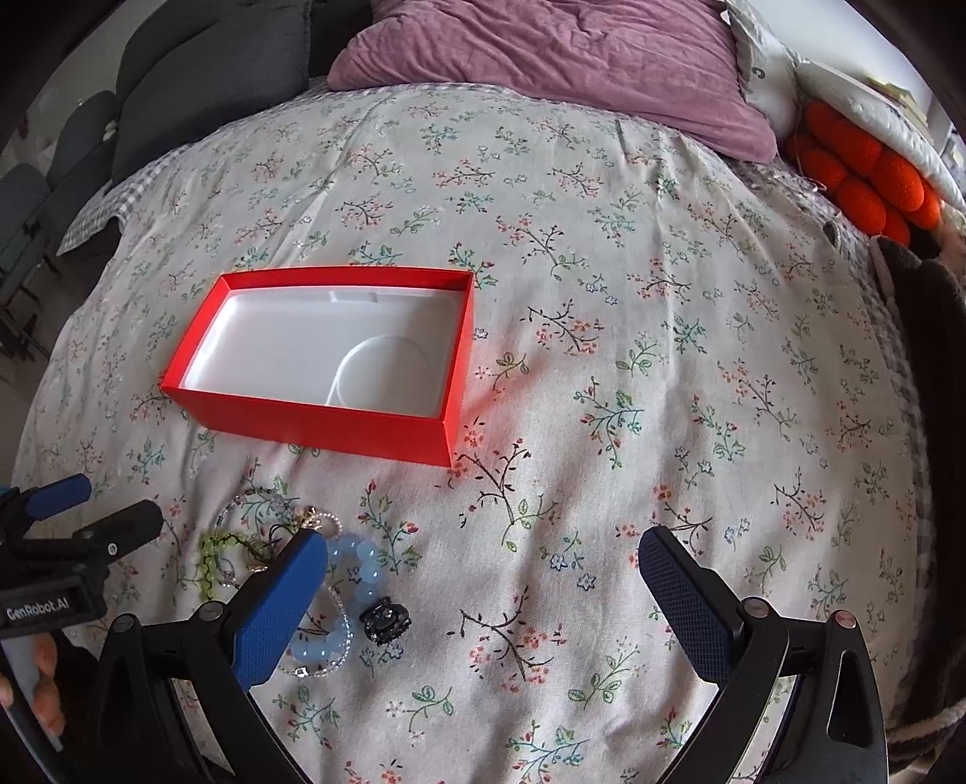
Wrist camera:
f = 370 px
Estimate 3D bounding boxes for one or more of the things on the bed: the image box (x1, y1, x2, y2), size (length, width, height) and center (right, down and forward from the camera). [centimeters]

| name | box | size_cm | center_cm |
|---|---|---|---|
| red box | [161, 266, 473, 467] | [18.9, 10.1, 5.6] | [-10.1, -2.1, 20.3] |

